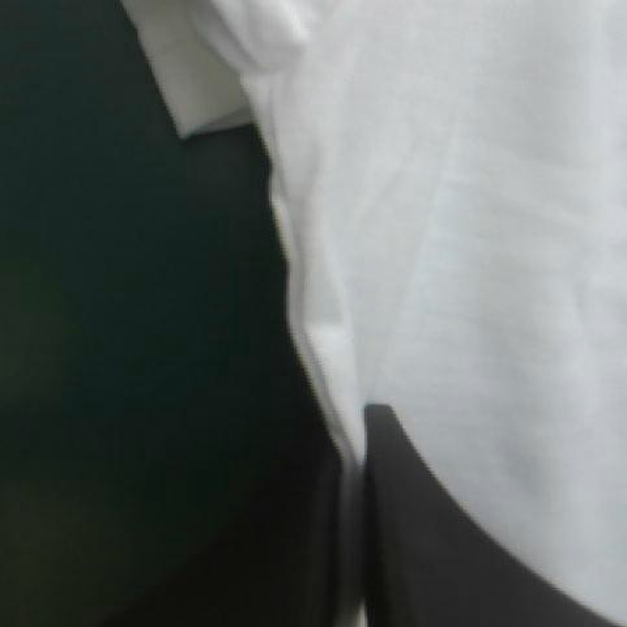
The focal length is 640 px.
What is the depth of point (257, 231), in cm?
11.9
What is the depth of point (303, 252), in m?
0.122
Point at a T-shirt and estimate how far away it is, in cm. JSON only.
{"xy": [520, 190], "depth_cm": 13.0}
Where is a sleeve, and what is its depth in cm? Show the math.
Location: (201, 90)
Opposite edges: (154, 74), (211, 49)
Apparent span = sqrt((211 - 154)^2 + (74 - 49)^2) = 62 px
Real span: about 1.1 cm
Depth = focal length * real span / apparent span = 640 * 1.1 / 62 = 11.4 cm
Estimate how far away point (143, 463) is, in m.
0.120
